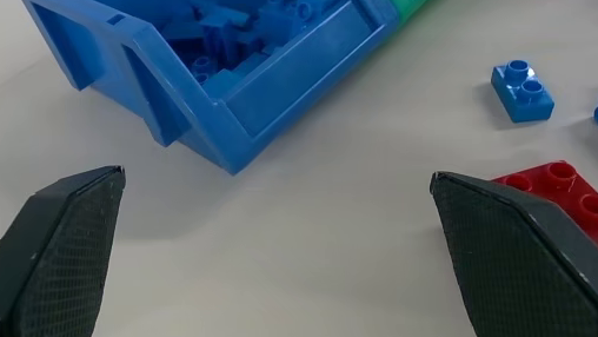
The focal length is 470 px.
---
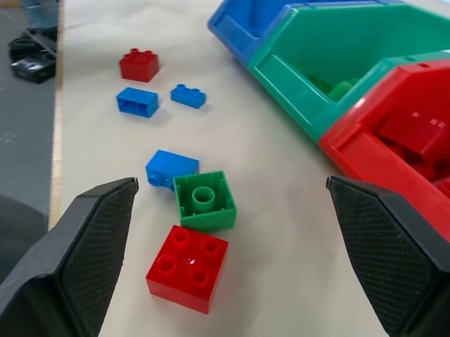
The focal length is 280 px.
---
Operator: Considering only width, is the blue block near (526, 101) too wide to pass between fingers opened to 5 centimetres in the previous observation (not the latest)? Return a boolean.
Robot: False
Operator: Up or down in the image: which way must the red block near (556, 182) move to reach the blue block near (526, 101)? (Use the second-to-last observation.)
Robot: Up.
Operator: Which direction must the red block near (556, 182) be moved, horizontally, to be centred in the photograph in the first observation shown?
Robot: Left.
